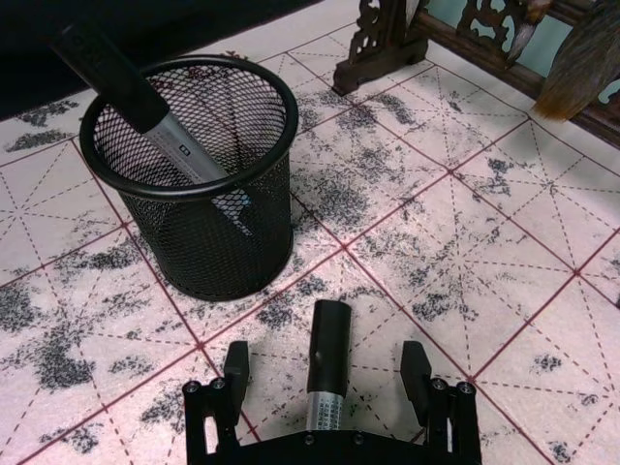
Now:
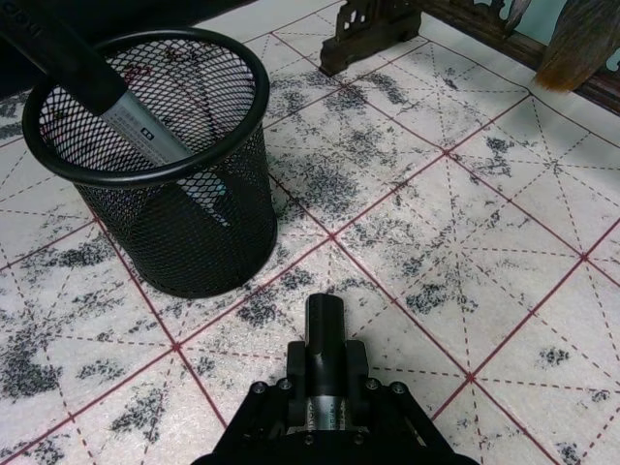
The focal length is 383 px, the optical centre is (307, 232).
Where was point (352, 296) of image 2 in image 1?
[362, 303]
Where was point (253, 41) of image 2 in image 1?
[269, 59]
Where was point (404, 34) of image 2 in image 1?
[411, 58]
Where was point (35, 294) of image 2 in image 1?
[67, 294]
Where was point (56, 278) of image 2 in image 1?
[87, 279]
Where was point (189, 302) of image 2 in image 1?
[211, 305]
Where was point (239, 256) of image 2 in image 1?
[261, 263]
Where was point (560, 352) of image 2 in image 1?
[553, 359]
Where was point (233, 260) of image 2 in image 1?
[255, 266]
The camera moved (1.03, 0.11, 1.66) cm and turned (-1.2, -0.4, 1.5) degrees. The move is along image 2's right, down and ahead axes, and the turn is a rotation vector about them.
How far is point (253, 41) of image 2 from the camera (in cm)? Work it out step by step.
Match in image 1: (269, 59)
Lens distortion: small
Without the rotation = (269, 59) rotated by (1.2, 0.4, -1.5) degrees = (267, 50)
Disparity in x = 267 - 253 = 14 px
Pixels from centre = 267 - 307 = -40 px
Depth = (focal length * move right - pixels from centre * move ahead) / disparity = (383 * 1.03 - (-40) * 1.66) / 14 = (394.49 - (-66.4)) / 14 = 460.89 / 14 = 32.9 cm
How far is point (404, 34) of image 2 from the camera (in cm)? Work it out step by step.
Match in image 1: (411, 58)
Lens distortion: small
Without the rotation = (411, 58) rotated by (1.2, 0.4, -1.5) degrees = (410, 45)
Disparity in y = 45 - 34 = 11 px
Pixels from centre = 45 - 232 = -187 px
Depth = (focal length * move down - pixels from centre * move ahead) / disparity = (383 * 0.11 - (-187) * 1.66) / 11 = (42.13 - (-310.42)) / 11 = 352.55 / 11 = 32.1 cm
